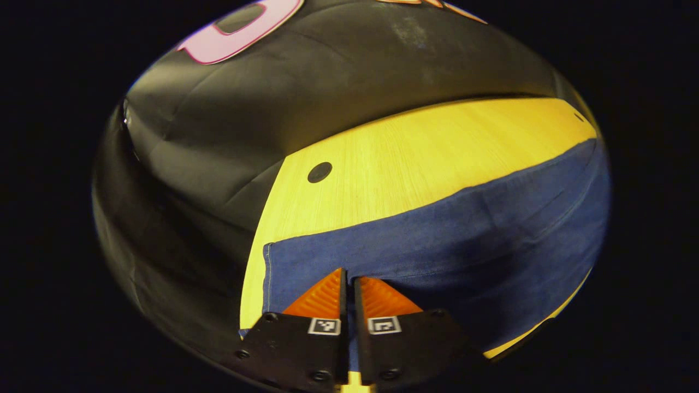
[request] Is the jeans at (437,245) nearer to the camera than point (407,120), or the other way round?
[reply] jeans at (437,245)
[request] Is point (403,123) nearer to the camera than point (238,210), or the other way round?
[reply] point (403,123)
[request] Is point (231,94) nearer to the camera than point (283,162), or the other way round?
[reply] point (231,94)
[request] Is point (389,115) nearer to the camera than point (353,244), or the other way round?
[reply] point (353,244)
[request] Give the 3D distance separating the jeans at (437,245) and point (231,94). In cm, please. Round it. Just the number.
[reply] 45
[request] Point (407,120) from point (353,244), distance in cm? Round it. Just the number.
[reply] 30
